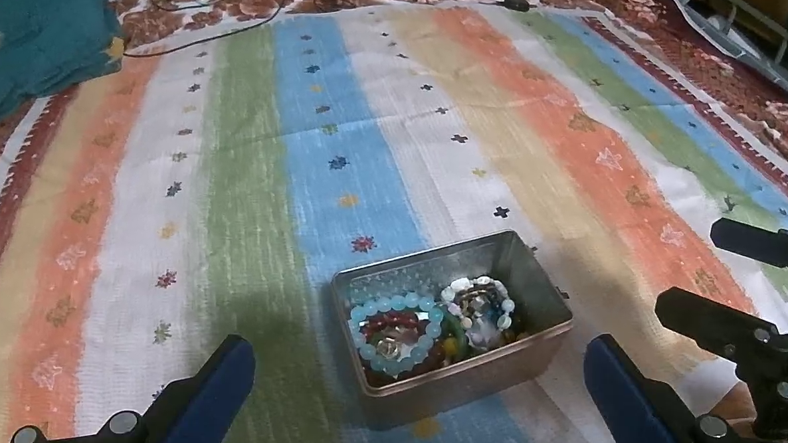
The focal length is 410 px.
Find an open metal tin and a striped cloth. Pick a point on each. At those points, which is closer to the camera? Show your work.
Open metal tin: at (535, 341), depth ≈ 24.0 cm
Striped cloth: at (305, 135), depth ≈ 46.6 cm
Comparison: 24.0 < 46.6
Answer: open metal tin
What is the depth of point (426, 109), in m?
0.512
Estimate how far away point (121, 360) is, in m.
0.254
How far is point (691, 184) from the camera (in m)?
0.462
